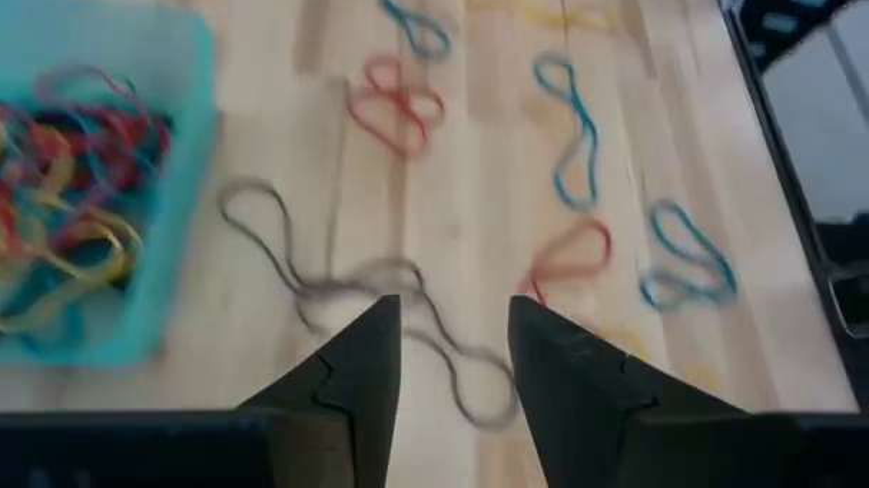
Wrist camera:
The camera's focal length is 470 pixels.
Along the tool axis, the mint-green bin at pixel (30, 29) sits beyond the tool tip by 7.2 inches.
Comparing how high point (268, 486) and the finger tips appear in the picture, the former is lower.
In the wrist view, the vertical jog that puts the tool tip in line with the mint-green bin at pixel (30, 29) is 3.0 inches up.
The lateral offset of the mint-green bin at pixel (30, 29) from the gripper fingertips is 8.9 inches to the left.
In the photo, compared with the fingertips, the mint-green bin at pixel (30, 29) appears higher.
